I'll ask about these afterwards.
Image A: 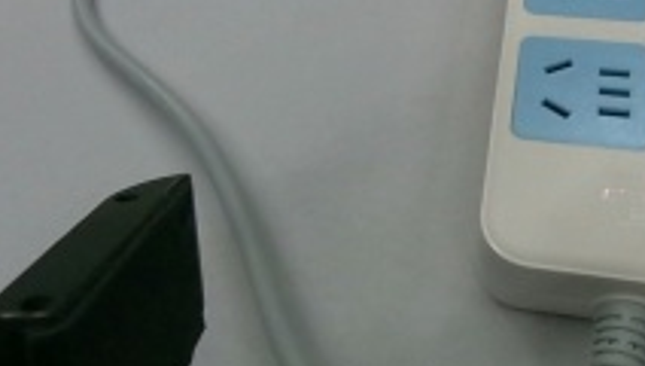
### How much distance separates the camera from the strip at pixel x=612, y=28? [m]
The strip at pixel x=612, y=28 has a depth from the camera of 0.174 m.

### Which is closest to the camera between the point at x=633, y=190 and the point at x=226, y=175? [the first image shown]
From the camera's viewpoint, the closer of the point at x=633, y=190 and the point at x=226, y=175 is the point at x=633, y=190.

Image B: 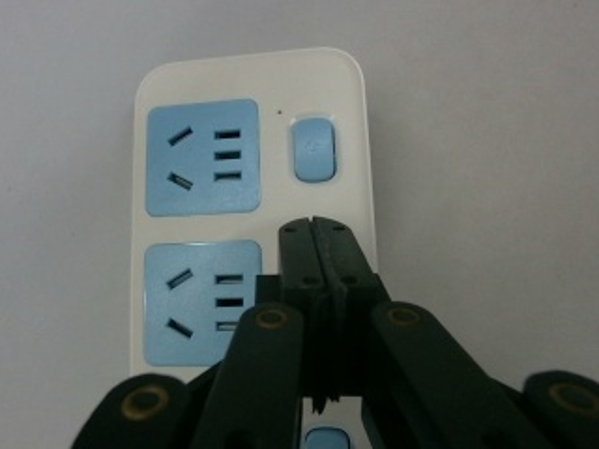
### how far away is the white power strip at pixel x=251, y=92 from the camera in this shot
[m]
The range from the camera to the white power strip at pixel x=251, y=92 is 0.123 m.

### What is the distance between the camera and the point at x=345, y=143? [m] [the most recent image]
The point at x=345, y=143 has a depth from the camera of 0.120 m.

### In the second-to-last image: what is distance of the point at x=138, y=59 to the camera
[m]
Looking through the camera, the point at x=138, y=59 is about 0.238 m away.

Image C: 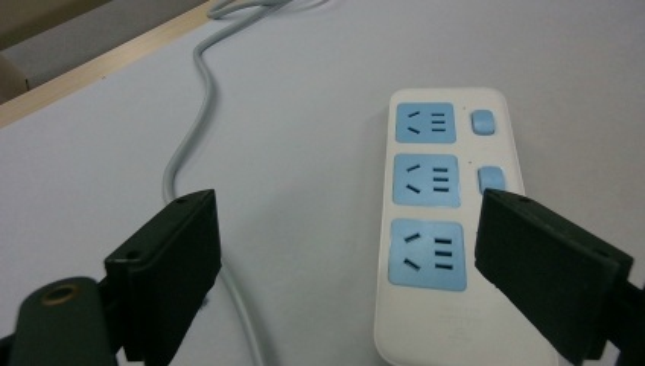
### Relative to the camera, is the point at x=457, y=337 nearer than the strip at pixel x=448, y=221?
Yes

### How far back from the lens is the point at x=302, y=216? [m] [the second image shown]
In camera coordinates, the point at x=302, y=216 has a depth of 0.117 m.

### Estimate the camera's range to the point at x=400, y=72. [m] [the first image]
Along the camera's viewing axis, the point at x=400, y=72 is 0.215 m out.

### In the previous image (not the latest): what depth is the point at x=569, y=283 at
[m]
Along the camera's viewing axis, the point at x=569, y=283 is 0.136 m out.

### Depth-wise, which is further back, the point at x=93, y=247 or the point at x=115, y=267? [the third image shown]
Between the point at x=93, y=247 and the point at x=115, y=267, the object deeper in the scene is the point at x=93, y=247.

